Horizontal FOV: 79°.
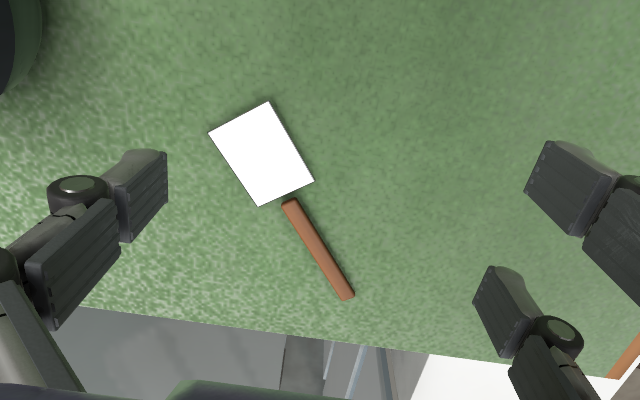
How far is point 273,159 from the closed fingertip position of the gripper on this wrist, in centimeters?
10.8

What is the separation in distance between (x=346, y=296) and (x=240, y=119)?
0.494 ft

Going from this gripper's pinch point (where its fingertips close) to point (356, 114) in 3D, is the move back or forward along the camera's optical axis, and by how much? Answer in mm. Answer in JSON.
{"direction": "forward", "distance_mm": 87}

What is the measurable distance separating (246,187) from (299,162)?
40 mm

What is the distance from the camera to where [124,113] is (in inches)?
9.34

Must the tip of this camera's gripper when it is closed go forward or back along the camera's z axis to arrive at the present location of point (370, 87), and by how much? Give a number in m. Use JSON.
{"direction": "forward", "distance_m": 0.079}

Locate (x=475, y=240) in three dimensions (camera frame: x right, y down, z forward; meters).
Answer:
(0.109, 0.028, 0.273)

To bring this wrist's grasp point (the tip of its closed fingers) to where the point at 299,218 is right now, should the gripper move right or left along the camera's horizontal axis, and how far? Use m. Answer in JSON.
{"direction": "left", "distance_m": 0.021}

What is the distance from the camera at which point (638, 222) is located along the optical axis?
0.303ft

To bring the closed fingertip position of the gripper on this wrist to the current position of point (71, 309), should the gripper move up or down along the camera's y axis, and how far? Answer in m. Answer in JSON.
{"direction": "down", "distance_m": 0.025}

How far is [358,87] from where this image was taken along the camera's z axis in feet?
0.742

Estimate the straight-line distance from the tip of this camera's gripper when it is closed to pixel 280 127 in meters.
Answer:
0.103

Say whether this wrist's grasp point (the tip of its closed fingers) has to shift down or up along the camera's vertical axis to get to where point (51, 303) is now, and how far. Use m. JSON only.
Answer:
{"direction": "down", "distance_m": 0.022}

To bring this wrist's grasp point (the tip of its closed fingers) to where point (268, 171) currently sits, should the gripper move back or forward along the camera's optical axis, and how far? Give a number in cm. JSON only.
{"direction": "forward", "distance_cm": 10.2}

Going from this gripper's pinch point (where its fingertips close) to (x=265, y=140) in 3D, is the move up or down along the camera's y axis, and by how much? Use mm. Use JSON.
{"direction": "up", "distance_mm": 38}

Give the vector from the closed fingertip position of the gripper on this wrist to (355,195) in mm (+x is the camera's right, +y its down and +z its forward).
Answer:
(16, -4, 112)

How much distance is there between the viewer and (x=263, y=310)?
1.016ft

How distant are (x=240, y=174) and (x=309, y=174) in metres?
0.044

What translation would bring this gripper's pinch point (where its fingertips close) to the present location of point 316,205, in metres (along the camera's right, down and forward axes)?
(-0.010, 0.002, 0.117)

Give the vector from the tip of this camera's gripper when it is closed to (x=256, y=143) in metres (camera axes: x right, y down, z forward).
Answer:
(-0.047, -0.036, 0.093)
